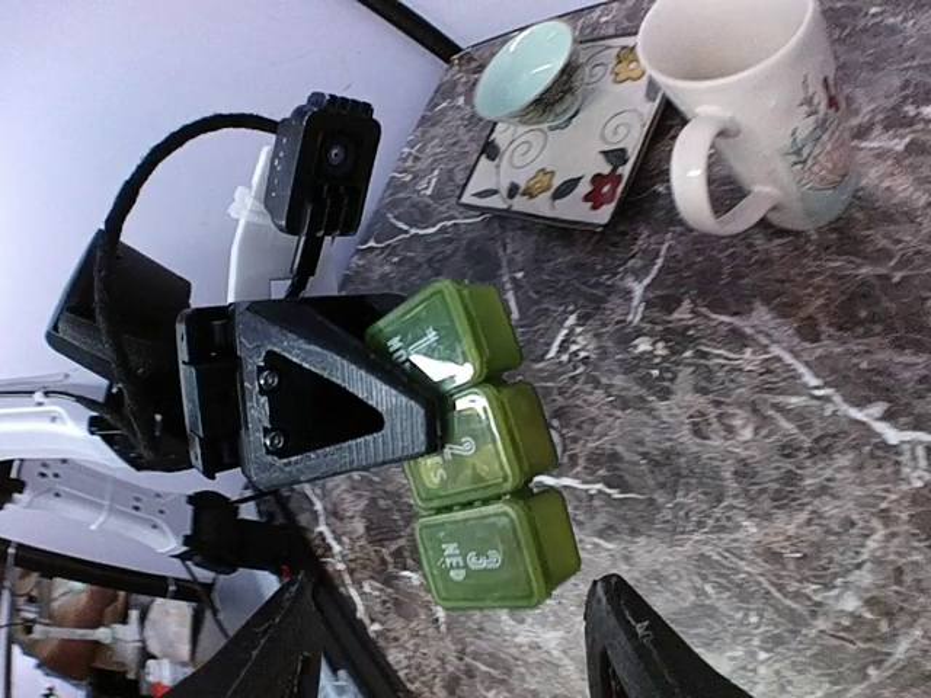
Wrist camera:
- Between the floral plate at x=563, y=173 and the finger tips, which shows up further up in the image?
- The floral plate at x=563, y=173.
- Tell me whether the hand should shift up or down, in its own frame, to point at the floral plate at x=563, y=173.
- Up.
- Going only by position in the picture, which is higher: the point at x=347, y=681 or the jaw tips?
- The jaw tips.
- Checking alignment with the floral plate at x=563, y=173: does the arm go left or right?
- Right.
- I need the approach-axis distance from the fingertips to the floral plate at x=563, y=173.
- Around 14.7 in.
